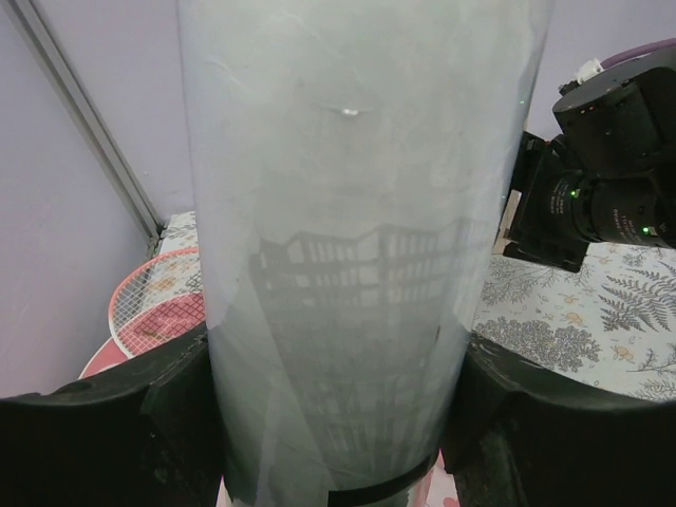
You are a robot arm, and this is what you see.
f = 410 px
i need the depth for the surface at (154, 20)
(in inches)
That's 22.0 in.

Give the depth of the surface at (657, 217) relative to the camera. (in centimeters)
Estimated at 25.2 cm.

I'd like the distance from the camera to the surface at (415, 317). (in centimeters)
7.4 cm or so.

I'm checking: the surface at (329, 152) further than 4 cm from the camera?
Yes.

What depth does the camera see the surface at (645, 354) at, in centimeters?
About 43.2 cm.

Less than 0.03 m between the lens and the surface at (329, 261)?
No.

